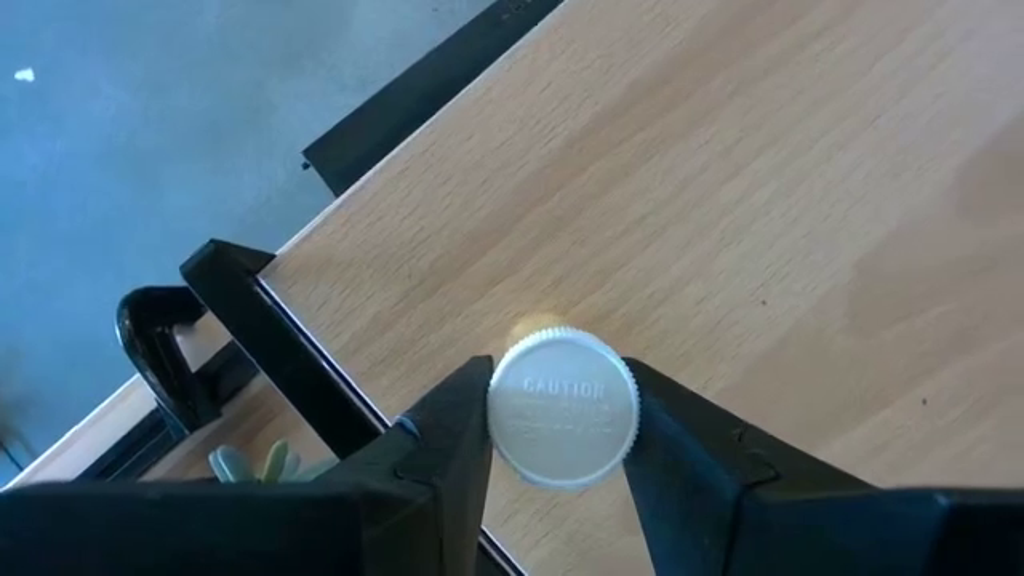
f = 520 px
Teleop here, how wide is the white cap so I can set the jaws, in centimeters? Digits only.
2.6
